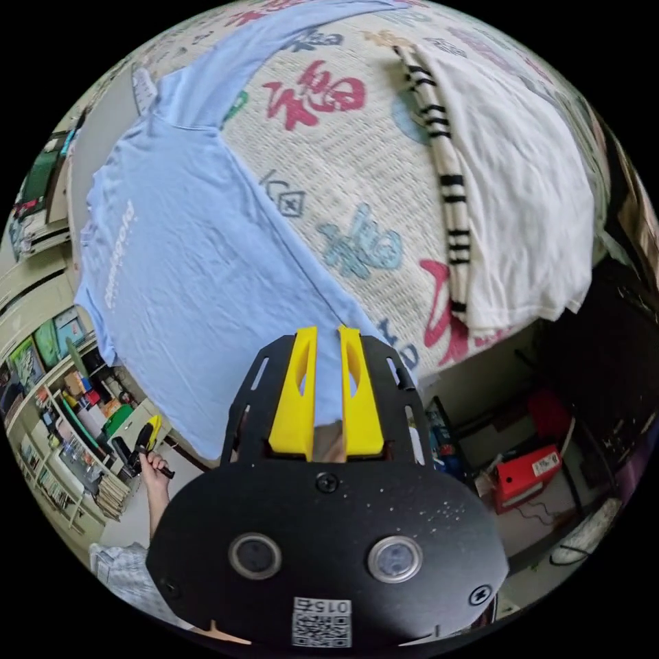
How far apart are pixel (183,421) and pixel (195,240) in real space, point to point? Roughly 54.6 centimetres.
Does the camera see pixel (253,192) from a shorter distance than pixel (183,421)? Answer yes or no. Yes
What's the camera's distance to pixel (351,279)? That's 26.4 centimetres.
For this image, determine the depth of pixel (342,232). I'd estimate 23.1 centimetres.
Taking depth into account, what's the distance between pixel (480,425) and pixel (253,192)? ~172.5 centimetres
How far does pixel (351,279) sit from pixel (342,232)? About 6.6 centimetres apart.
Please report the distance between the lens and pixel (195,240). Roughly 23.9 centimetres.
